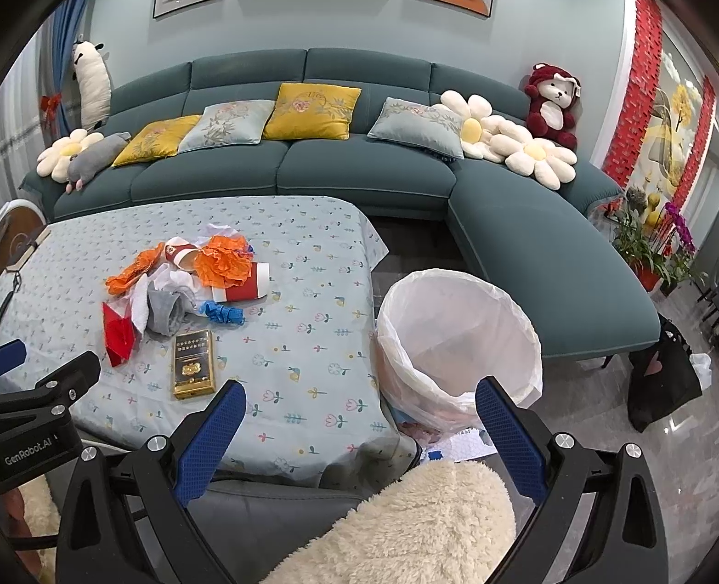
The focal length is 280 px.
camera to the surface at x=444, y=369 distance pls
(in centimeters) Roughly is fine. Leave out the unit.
58
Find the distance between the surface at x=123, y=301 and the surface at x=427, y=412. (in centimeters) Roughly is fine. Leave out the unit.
51
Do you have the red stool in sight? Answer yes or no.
no
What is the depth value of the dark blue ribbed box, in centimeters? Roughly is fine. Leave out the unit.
dark blue ribbed box not found
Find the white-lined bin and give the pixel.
x=457, y=335
